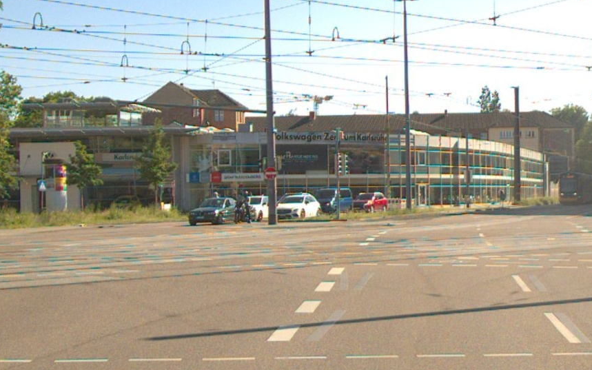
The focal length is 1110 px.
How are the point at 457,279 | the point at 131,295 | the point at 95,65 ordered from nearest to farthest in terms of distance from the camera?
the point at 131,295 < the point at 457,279 < the point at 95,65

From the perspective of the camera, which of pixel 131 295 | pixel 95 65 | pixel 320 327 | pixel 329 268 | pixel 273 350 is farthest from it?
pixel 95 65

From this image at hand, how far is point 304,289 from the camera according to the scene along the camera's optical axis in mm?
18467

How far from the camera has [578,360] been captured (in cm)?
1042

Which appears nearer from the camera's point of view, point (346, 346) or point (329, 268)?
point (346, 346)

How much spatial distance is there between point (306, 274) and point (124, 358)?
989cm

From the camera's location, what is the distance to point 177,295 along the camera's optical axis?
17431 millimetres

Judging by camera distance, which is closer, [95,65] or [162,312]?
[162,312]

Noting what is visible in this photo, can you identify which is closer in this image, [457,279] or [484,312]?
[484,312]

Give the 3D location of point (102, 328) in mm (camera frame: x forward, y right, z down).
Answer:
(13503, -2262, 1616)

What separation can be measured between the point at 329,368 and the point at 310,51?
2418cm

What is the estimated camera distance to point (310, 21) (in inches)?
1330

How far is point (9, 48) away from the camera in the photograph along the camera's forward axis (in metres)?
30.9

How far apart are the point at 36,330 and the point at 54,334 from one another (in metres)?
0.37

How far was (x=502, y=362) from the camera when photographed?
410 inches

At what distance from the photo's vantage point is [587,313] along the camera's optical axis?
47.9ft

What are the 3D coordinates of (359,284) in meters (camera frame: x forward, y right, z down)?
(18.95, 1.08, 1.61)

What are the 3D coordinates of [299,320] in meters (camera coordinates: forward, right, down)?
(14.19, 0.05, 1.64)

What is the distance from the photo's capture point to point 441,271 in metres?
21.5

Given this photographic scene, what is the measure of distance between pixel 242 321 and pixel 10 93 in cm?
7033

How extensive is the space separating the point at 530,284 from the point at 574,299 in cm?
240

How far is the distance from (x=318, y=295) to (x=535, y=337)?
18.1 feet

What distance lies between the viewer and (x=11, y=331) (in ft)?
43.5
